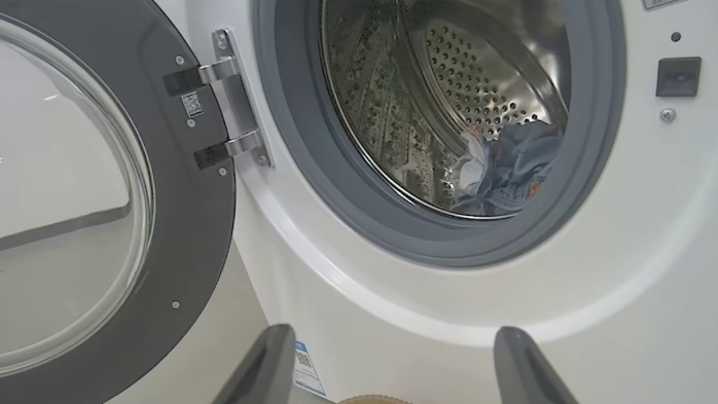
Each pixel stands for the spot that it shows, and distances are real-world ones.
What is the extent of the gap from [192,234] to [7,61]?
20.4cm

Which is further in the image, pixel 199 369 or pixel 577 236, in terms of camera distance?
pixel 199 369

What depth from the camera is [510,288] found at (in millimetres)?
439

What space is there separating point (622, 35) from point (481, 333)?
277 millimetres

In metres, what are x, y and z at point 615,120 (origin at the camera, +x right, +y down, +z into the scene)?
(0.164, -0.052, 0.332)

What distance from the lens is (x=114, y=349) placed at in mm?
495

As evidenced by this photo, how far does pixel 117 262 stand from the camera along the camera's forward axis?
0.486 meters

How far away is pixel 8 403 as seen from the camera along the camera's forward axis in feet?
1.473

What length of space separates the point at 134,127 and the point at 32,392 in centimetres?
26.5

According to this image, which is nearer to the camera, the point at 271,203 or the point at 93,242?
the point at 93,242

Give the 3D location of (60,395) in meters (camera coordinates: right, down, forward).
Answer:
(-0.293, 0.187, 0.473)

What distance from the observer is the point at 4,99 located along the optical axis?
0.414m

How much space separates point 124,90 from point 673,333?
487mm

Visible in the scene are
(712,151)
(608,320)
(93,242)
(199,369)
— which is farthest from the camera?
(199,369)

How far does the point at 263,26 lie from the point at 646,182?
347mm

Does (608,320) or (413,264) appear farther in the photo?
(413,264)

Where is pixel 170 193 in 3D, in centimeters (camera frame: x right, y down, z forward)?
(-18.3, -0.6, 50.7)

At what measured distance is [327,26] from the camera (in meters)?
0.560

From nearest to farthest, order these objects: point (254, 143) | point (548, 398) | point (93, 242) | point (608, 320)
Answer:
point (548, 398) < point (608, 320) < point (93, 242) < point (254, 143)

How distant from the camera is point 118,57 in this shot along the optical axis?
0.471 m

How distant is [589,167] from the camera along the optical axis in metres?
0.351

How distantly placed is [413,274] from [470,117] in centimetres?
37.6

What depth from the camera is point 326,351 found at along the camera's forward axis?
646 millimetres
